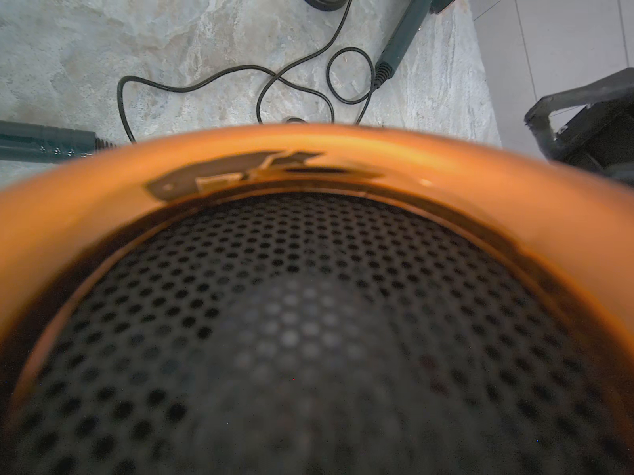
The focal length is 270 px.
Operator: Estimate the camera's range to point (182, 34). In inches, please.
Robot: I'd say 12.5in.
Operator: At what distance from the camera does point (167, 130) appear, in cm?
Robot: Approximately 30.9cm.
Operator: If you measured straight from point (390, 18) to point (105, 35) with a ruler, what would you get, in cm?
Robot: It's about 42.6cm.
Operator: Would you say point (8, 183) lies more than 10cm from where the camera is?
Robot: Yes.
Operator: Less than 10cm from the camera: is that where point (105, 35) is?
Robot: No.
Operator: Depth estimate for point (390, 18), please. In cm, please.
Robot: About 47.4cm.
